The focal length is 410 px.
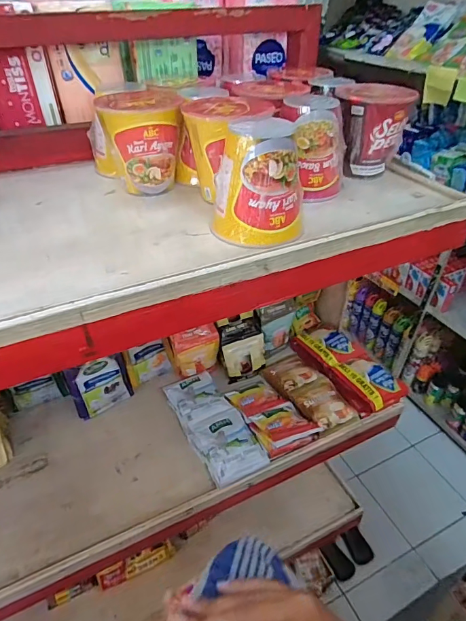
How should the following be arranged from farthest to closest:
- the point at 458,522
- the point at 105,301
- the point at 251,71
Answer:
the point at 458,522
the point at 251,71
the point at 105,301

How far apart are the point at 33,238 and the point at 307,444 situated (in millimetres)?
503

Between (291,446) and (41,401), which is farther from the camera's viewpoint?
(41,401)

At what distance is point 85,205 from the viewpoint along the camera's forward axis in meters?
0.516

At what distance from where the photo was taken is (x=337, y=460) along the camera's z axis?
1655 millimetres

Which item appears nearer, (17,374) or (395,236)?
(17,374)

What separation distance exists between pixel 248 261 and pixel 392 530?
57.26 inches

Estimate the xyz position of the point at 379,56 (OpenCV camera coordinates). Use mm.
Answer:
(568, -984, 1584)

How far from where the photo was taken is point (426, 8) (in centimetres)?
152.4

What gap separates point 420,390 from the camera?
1.834 m

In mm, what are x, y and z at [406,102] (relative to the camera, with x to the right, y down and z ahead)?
(219, -261, 514)

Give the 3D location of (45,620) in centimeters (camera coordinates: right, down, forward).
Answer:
(-36.9, 61.2, 80.6)

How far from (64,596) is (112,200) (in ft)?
2.669

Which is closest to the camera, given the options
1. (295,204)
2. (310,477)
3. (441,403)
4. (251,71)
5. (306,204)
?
(295,204)

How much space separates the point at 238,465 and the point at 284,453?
7.9 centimetres

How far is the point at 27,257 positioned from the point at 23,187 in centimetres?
19.6

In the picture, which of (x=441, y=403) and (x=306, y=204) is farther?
(x=441, y=403)

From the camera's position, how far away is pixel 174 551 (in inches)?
35.46

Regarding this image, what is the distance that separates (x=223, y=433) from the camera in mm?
657

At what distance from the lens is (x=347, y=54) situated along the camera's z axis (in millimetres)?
1740

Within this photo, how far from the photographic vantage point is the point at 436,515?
1505 mm

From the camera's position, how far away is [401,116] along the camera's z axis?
0.523 m

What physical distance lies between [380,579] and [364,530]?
148 mm
